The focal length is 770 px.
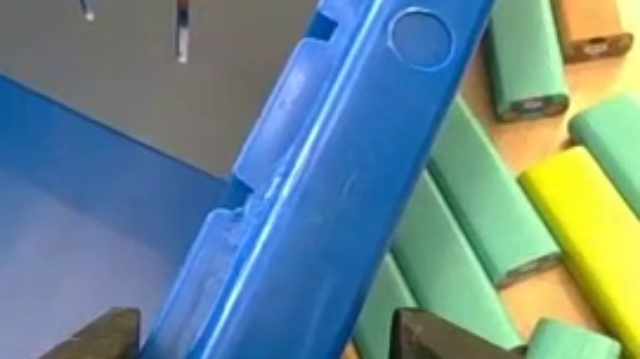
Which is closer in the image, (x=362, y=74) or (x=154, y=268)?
(x=362, y=74)

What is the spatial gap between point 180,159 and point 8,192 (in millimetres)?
65

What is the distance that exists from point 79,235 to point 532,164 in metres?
0.164

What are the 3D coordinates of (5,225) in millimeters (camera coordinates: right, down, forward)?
(-114, 17, 263)

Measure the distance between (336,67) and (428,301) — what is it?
0.568 ft

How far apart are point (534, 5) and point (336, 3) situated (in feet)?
0.679

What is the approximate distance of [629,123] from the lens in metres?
0.280

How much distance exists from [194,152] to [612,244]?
140 mm

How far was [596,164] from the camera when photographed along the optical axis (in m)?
0.277

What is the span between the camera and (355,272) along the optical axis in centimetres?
10.0

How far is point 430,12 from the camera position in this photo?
0.111 metres

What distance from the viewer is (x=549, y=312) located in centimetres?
26.8

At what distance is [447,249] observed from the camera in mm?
271

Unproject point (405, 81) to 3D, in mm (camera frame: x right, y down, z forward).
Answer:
(11, -13, 108)

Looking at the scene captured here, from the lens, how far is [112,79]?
0.801 feet

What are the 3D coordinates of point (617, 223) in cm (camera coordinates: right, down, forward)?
(9.5, 1.5, 26.6)

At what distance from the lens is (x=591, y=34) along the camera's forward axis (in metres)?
0.301

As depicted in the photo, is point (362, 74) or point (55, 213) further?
point (55, 213)

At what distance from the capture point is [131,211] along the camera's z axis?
26.8 centimetres

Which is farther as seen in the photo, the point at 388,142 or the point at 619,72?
the point at 619,72

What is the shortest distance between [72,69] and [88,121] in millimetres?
31
